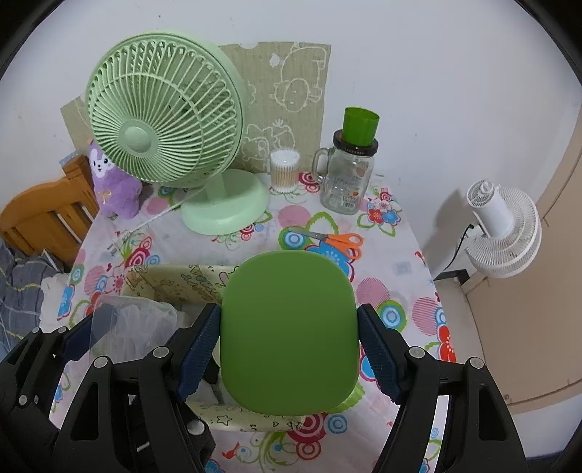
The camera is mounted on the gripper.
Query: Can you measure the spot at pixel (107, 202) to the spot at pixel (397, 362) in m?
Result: 0.520 meters
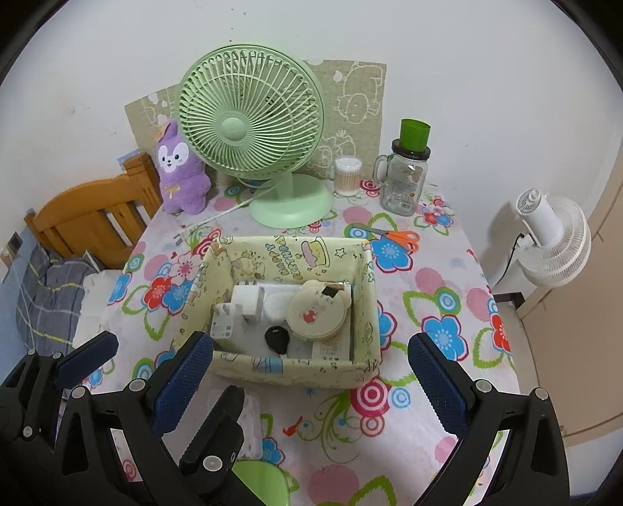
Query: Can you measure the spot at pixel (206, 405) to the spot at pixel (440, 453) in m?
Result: 0.300 meters
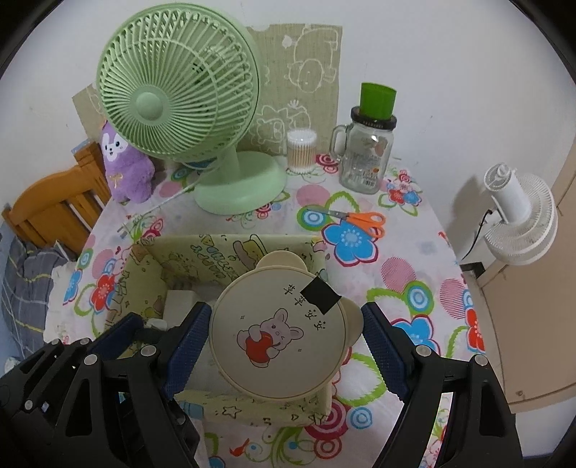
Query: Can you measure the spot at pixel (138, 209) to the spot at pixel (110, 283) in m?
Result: 0.171 meters
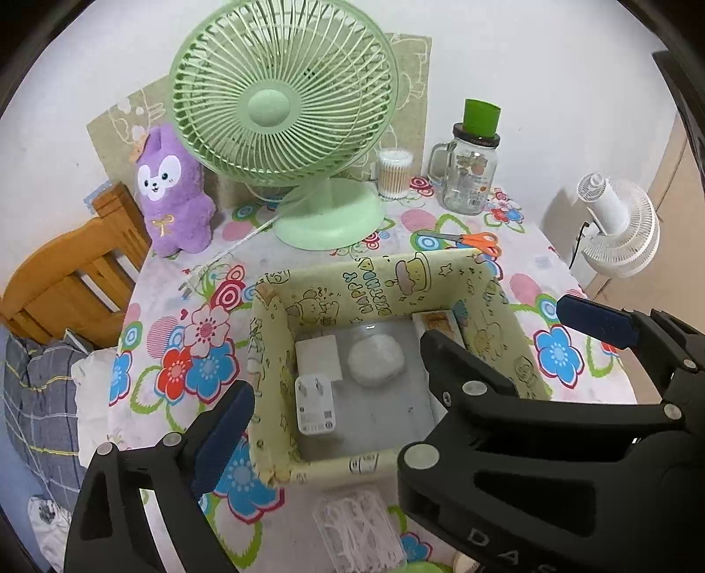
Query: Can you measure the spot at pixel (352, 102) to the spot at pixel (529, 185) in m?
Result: 0.595 meters
